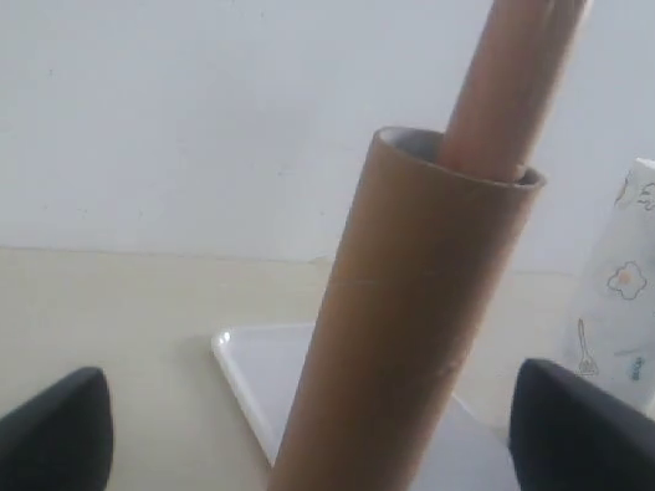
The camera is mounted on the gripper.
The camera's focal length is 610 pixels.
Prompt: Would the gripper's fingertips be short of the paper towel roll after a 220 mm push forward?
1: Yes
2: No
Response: 1

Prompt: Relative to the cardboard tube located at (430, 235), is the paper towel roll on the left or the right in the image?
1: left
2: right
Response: 2

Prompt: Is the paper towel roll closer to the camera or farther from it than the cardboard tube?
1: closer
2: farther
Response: 2

